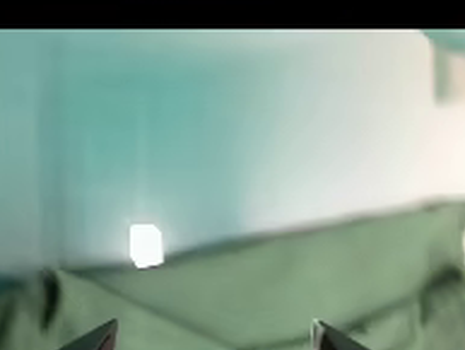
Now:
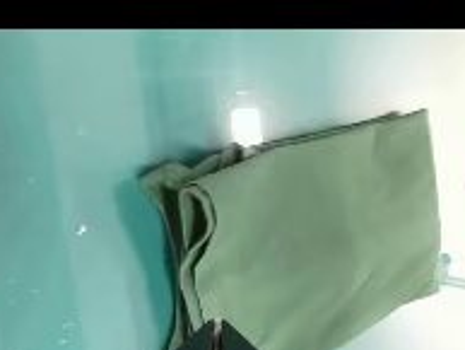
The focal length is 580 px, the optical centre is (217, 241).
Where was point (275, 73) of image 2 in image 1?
[231, 174]
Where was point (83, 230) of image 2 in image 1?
out of view
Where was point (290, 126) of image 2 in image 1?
[244, 240]
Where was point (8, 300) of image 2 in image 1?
out of view
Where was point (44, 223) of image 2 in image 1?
out of view
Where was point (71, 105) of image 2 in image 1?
out of view
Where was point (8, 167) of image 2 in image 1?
out of view
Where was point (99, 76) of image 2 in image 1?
[6, 147]
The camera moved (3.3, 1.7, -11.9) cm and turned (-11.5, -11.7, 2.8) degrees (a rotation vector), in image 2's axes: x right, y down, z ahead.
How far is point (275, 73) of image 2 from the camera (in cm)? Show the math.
In image 1: (231, 174)
Lens distortion: small
Corrected for the turn = (231, 174) rotated by (11.5, 11.7, -2.8) degrees = (349, 44)
Disparity in x = 349 - 275 = 74 px
Pixels from centre = 349 - 217 = 132 px
Depth = (focal length * move right - pixels from centre * move ahead) / disparity = (580 * 3.3 - 132 * (-11.9)) / 74 = (1914 - (-1570.8)) / 74 = 3484.8 / 74 = 47.1 cm
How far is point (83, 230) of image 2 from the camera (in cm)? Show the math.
In image 1: out of view, so can't triangulate
Depth ≈ 38.2 cm
